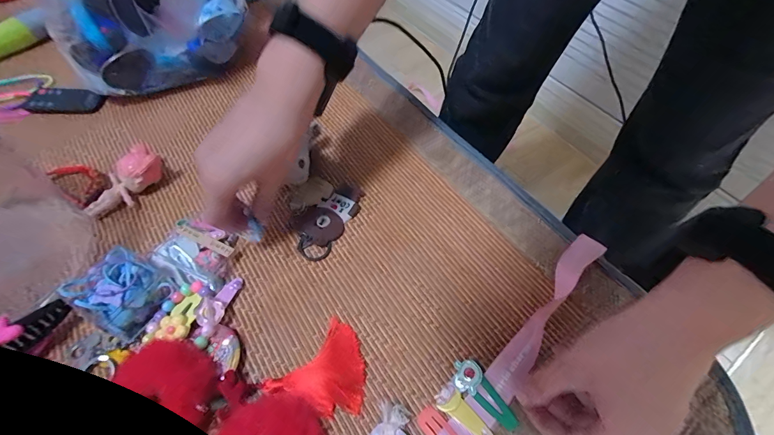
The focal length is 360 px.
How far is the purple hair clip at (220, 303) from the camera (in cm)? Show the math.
Endpoints: (235, 277), (204, 326)
Physical size ≈ 4.9 cm
Size in the image = √((235 − 204)² + (326 − 277)²) = 58 px
Depth = focal length × physical size / size in the image = 360 × 4.9 / 58 = 30.4 cm
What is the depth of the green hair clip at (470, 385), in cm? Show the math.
Endpoints: (459, 360), (508, 430)
Physical size ≈ 6.2 cm
Size in the image = √((508 − 459)² + (430 − 360)²) = 85 px
Depth = focal length × physical size / size in the image = 360 × 6.2 / 85 = 26.3 cm
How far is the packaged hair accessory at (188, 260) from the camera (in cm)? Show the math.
Endpoints: (150, 252), (225, 283)
Physical size ≈ 7.4 cm
Size in the image = √((225 − 150)² + (283 − 252)²) = 81 px
Depth = focal length × physical size / size in the image = 360 × 7.4 / 81 = 32.9 cm
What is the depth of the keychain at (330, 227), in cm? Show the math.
Endpoints: (297, 244), (359, 203)
Physical size ≈ 7.3 cm
Size in the image = √((359 − 297)² + (244 − 203)²) = 74 px
Depth = focal length × physical size / size in the image = 360 × 7.3 / 74 = 35.5 cm
